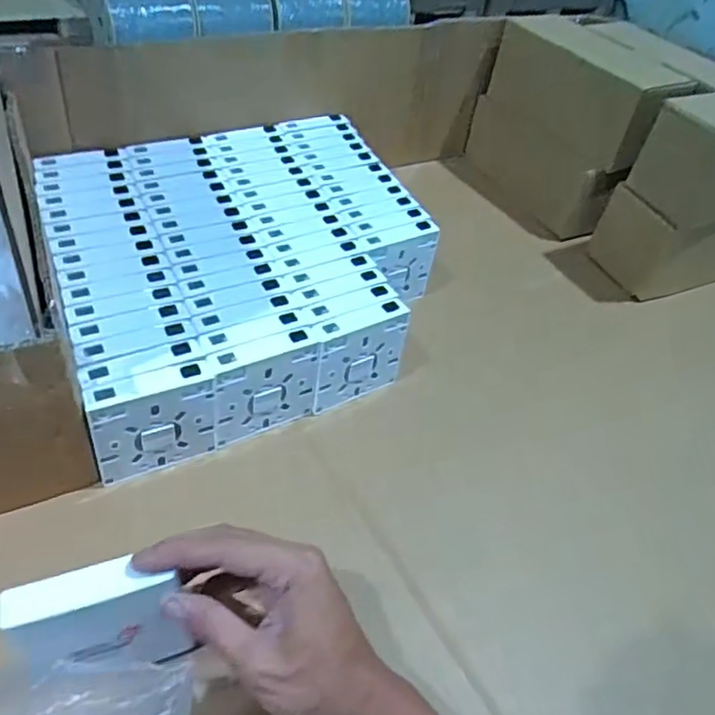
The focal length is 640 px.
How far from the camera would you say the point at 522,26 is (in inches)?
29.76

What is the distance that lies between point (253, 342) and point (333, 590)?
0.655 feet

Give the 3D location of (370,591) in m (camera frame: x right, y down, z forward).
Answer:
(0.009, 0.160, 0.438)

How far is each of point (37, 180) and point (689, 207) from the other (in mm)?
629

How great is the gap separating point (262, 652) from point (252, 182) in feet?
1.458

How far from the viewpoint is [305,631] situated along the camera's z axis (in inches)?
12.90

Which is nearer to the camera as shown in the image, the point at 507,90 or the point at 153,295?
the point at 153,295

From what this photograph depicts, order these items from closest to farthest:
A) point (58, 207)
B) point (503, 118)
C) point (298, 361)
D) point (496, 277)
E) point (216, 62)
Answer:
point (298, 361) → point (58, 207) → point (216, 62) → point (496, 277) → point (503, 118)

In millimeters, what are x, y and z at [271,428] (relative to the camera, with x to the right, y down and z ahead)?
(-72, 59, 531)

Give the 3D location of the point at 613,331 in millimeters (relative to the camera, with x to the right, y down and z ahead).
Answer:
(267, -28, 670)

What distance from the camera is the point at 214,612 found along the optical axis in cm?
33.9

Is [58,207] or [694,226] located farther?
[694,226]

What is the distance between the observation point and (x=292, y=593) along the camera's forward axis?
332 mm

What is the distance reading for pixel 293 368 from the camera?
495 mm

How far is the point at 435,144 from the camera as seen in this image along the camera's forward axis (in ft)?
2.792

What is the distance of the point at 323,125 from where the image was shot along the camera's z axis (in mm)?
725

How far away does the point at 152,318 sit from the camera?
1.578 ft

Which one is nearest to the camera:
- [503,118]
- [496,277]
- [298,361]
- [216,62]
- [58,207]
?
[298,361]

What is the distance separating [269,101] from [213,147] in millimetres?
95

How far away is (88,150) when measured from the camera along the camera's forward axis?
62.1 cm

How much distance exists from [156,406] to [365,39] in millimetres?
497

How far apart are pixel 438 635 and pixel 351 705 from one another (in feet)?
0.405

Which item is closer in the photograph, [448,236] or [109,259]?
[109,259]
